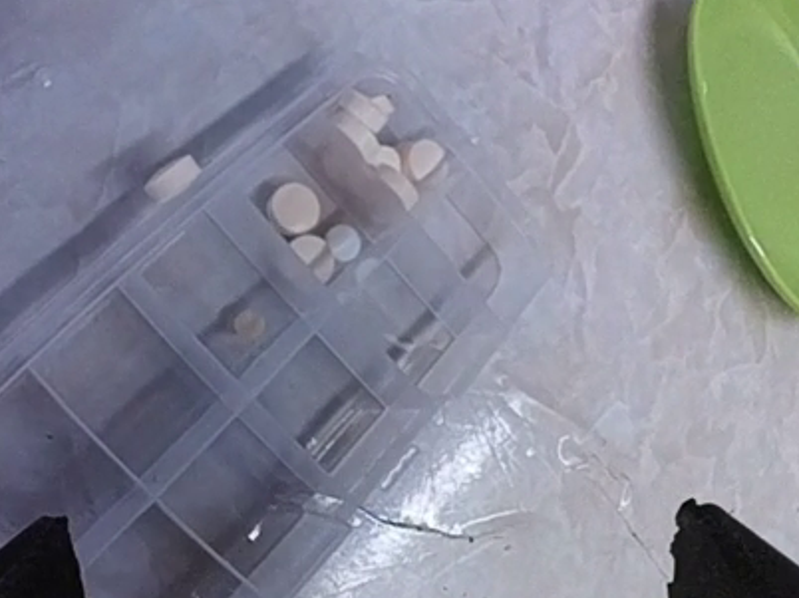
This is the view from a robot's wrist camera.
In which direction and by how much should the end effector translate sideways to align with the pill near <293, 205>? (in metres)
0.018 left
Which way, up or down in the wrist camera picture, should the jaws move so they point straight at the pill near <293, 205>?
up
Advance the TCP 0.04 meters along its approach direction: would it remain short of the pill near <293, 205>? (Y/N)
Y
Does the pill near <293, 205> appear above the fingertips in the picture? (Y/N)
Y
